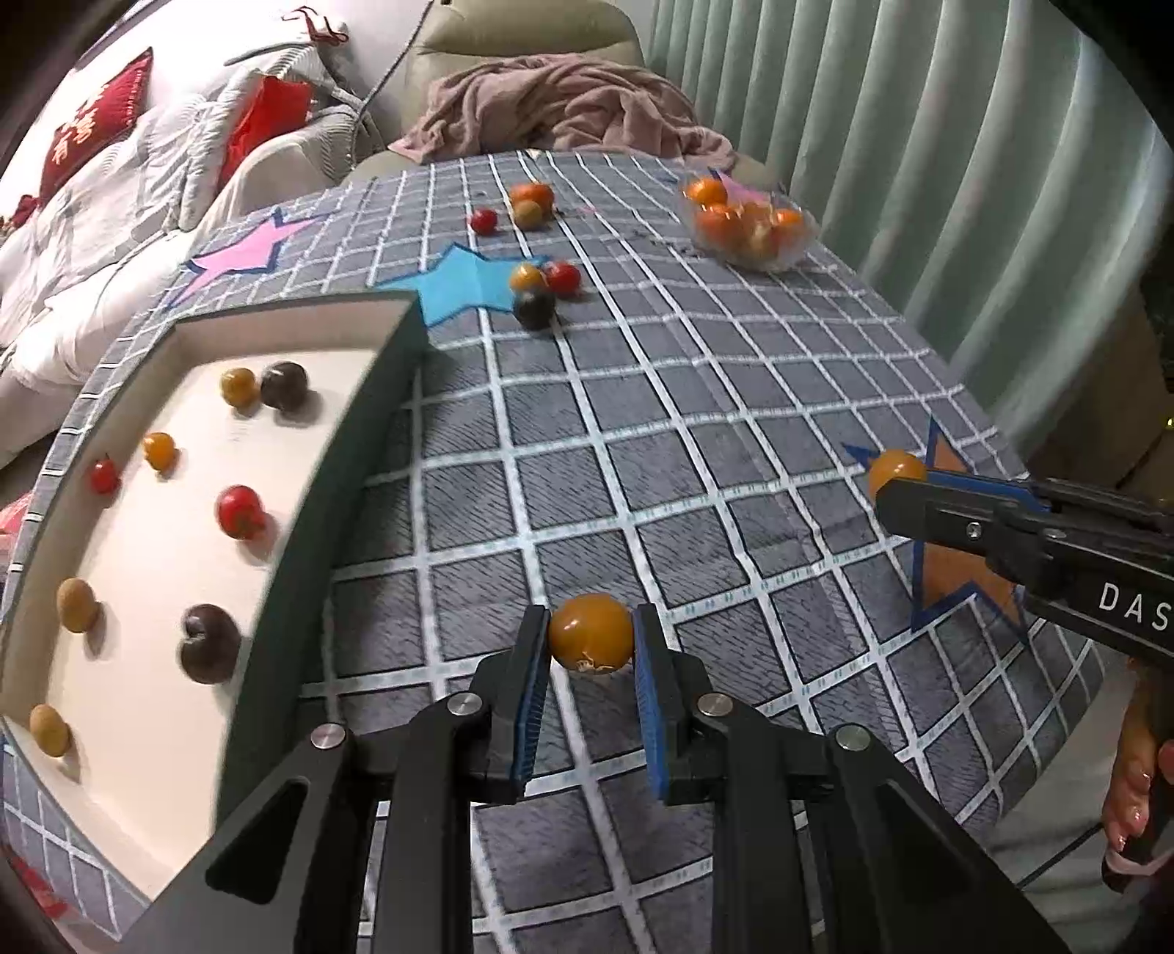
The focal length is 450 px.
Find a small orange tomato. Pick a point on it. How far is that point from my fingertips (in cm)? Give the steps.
Where the fingertips would meet: at (591, 619), depth: about 13.1 cm
Small orange tomato: at (591, 632), depth: about 10.9 cm
Ahead = object depth - fingertip depth = 10.9 - 13.1 = -2.2 cm
Right of the fingertips: about 0.0 cm
Down from the fingertips: about -0.2 cm
Straight-line distance = sqrt(ahead^2 + right^2 + down^2) = sqrt((-2.2)^2 + 0.0^2 + (-0.2)^2) = 2.2 cm
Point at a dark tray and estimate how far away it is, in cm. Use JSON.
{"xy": [344, 470], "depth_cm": 15.7}
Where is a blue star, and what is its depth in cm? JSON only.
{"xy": [462, 284], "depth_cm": 27.0}
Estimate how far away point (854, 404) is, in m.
0.233
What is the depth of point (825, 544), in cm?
17.5
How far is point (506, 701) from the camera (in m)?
0.080
